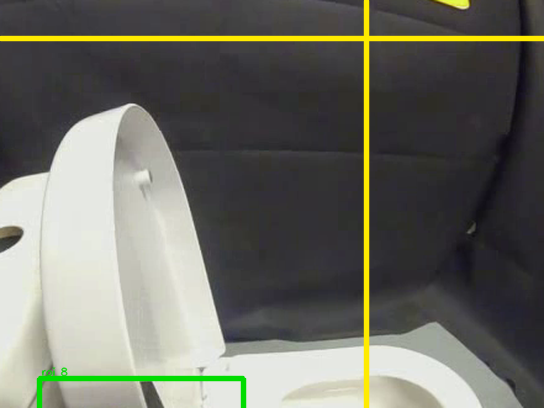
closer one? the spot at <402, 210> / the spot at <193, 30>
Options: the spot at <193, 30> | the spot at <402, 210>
the spot at <193, 30>
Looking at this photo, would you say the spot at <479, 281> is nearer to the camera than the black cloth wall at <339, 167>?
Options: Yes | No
No
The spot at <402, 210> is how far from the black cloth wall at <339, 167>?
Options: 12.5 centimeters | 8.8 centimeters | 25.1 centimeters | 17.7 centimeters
25.1 centimeters
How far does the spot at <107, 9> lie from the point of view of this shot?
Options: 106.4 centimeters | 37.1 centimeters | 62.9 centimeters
62.9 centimeters
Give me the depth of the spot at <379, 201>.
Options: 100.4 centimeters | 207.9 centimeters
100.4 centimeters
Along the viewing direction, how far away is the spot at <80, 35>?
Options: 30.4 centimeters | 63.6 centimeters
63.6 centimeters
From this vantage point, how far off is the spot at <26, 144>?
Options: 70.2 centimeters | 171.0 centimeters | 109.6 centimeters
70.2 centimeters
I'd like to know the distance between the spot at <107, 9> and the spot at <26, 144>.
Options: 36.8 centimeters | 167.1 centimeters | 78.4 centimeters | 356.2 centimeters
36.8 centimeters
